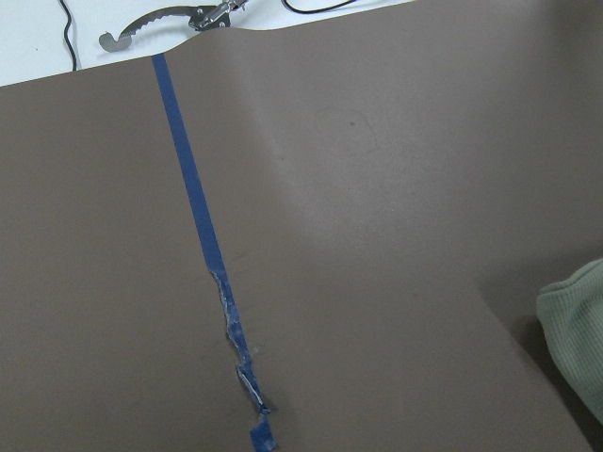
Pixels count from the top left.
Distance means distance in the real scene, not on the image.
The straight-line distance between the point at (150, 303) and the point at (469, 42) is 32.2 cm.
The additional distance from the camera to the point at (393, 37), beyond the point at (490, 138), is 5.2 cm.
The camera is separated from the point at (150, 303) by 25.0 cm.
